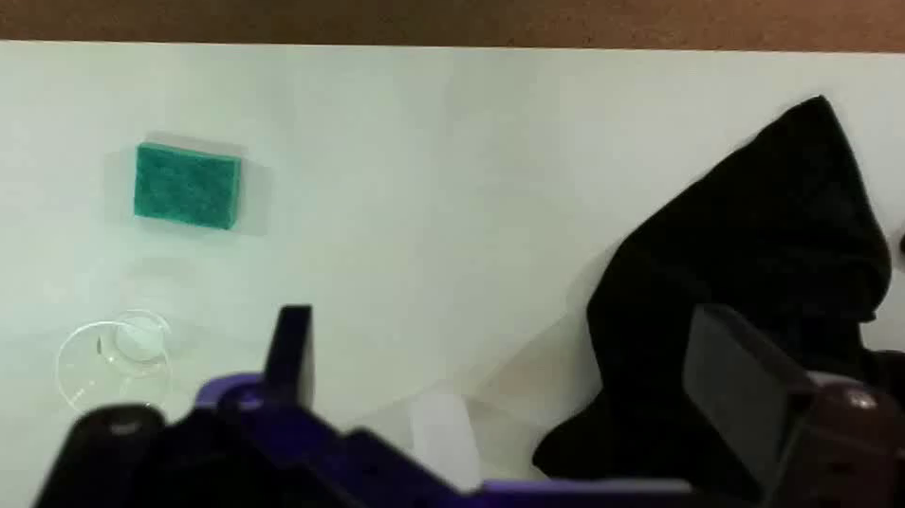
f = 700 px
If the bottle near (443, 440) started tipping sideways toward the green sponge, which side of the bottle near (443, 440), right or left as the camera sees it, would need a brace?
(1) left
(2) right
(1)
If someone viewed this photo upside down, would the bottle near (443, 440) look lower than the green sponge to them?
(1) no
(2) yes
(1)
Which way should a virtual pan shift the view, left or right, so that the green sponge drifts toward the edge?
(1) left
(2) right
(2)
